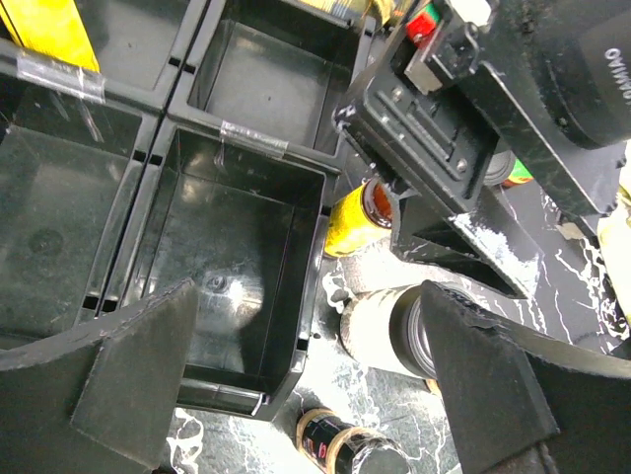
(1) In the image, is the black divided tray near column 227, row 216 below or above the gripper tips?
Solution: above
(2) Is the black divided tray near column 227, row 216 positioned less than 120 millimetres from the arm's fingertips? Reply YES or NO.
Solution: NO
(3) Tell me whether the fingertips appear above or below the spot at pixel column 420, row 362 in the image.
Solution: above
